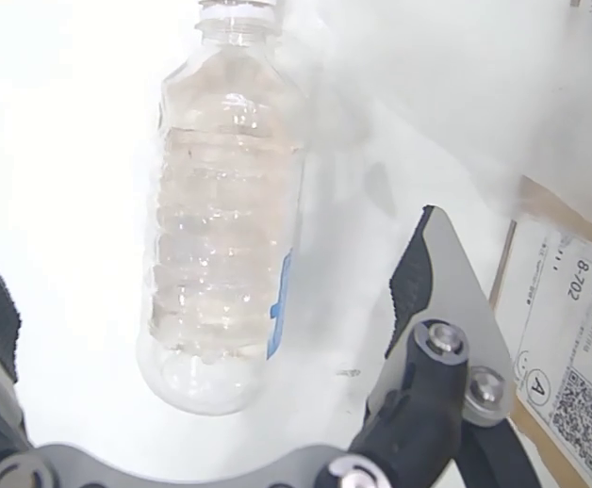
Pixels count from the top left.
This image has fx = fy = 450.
**Give me the depth of the point at (256,155). Give it in mm.**
162 millimetres

**Tell me whether the point at (211,8) is closer to the camera than the point at (249,342). Return a boolean.**
true

**i need the depth for the point at (586,90)
Give it in mm.**
205 millimetres

**How far off is the point at (74,286) from whoever took this picture, in mm?**
237 millimetres

